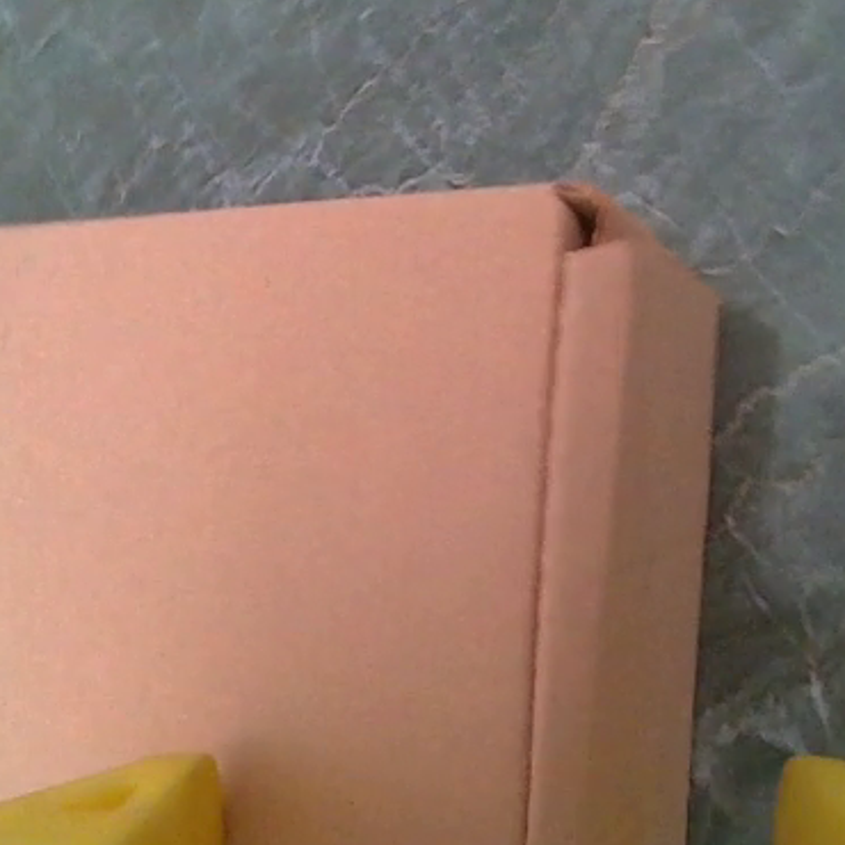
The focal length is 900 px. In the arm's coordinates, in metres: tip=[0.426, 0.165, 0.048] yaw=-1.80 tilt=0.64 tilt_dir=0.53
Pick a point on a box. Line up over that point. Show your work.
Box: at (316, 496)
Spot straight below the gripper: (503, 796)
Gap right in the picture: about -0.015 m
Gap up in the picture: about 0.032 m
Picture right, in the arm's axes = (cos(yaw), sin(yaw)) = (cos(-1.80), sin(-1.80)) = (-0.227, -0.974)
Picture up, in the arm's axes = (-sin(yaw), cos(yaw)) = (0.974, -0.227)
Move = gap right * picture right + gap up * picture up = -0.015 * (-0.227, -0.974) + 0.032 * (0.974, -0.227) = (0.035, 0.007) m
Target = tip + move = (0.426, 0.165) + (0.035, 0.007) = (0.461, 0.172) m
Length of the move = sqrt(0.035^2 + 0.007^2) = 0.036 m
Lined up to begin with (within 0.02 m)? 0.036 >= 0.02, so no
